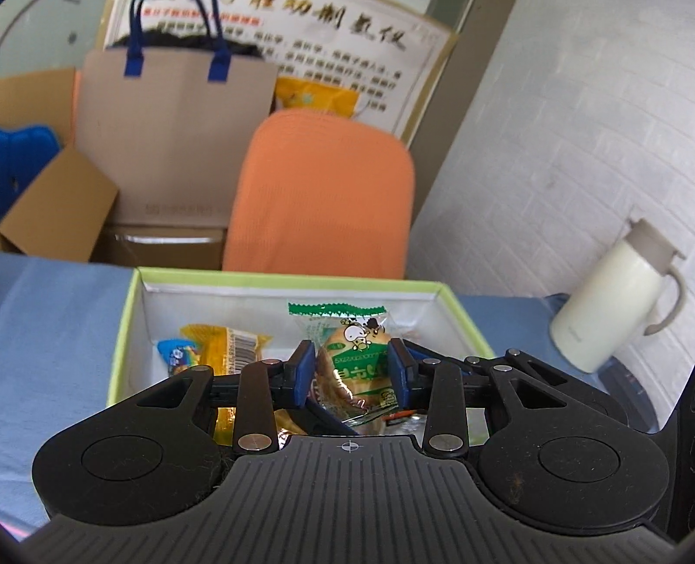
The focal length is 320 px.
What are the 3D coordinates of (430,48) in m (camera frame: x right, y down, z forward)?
(0.235, -0.667, 0.729)

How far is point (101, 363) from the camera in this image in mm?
217

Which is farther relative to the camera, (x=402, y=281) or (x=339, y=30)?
(x=339, y=30)

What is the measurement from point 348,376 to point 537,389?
0.265 feet

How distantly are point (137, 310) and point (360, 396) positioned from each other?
169 mm

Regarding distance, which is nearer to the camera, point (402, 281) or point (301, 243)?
point (402, 281)

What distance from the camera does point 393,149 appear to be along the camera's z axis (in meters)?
0.619

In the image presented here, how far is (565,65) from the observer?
1.723 ft

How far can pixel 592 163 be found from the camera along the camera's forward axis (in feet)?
1.671

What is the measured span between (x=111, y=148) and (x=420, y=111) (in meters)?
0.847

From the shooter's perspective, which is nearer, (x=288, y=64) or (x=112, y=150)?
(x=112, y=150)

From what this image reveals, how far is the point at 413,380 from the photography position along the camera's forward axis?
107 millimetres

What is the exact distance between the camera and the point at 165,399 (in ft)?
0.263

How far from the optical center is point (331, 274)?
668 millimetres

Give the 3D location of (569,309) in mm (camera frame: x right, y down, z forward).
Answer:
(374, 49, 453)

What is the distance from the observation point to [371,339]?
15.0 cm

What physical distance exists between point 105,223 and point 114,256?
0.249 feet
